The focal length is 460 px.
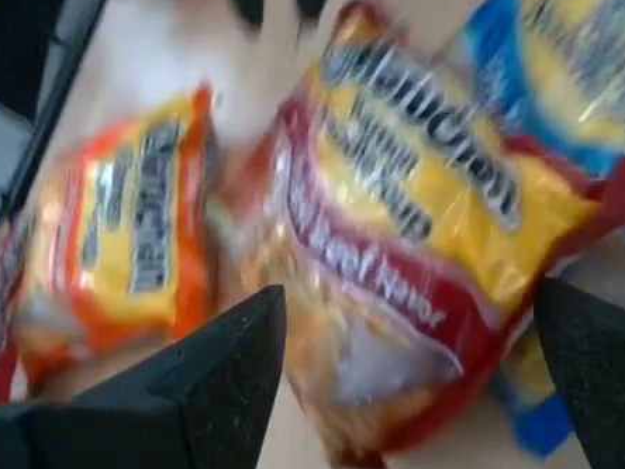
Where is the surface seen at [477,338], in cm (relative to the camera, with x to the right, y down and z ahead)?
(3.7, 2.3, 9.9)

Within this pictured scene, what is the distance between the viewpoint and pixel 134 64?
357 mm

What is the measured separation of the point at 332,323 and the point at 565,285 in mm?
54

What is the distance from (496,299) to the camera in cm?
9.6

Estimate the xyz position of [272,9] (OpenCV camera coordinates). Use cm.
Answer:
(-2.5, -14.2, 29.3)

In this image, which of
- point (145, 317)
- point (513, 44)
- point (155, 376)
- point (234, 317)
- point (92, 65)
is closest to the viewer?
point (155, 376)

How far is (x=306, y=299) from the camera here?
11.7 cm

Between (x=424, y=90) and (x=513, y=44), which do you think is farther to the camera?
(x=513, y=44)

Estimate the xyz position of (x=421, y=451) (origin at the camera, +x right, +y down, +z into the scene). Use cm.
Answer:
(3.4, 6.7, 13.9)

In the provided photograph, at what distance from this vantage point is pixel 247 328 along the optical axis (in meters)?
0.082

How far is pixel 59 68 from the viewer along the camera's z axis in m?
0.422

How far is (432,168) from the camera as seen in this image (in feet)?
0.353

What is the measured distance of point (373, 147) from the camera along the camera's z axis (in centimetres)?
11.7

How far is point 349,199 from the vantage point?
11.6cm

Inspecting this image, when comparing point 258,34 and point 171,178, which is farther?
point 258,34

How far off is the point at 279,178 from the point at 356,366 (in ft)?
0.190

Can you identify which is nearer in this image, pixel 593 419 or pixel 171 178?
pixel 593 419

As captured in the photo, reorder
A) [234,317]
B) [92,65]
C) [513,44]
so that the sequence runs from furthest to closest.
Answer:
[92,65] > [513,44] > [234,317]

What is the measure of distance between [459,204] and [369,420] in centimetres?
5.6

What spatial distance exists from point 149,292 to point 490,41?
0.518 ft

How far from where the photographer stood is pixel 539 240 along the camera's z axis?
94mm

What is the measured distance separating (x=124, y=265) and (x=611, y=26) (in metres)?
0.193

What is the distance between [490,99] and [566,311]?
0.263 ft
